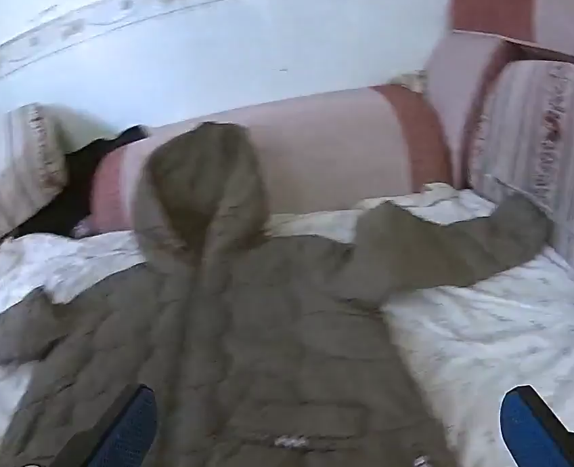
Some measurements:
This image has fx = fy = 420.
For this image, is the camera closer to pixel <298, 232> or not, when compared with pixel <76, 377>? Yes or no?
no
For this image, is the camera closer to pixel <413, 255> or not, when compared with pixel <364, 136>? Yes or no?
yes
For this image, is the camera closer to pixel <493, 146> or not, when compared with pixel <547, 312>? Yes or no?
no
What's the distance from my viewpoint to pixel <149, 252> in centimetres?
78.3
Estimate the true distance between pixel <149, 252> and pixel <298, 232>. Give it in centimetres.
30.6
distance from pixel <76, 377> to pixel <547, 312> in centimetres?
68.4
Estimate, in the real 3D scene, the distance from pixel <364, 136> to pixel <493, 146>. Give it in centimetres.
28.9
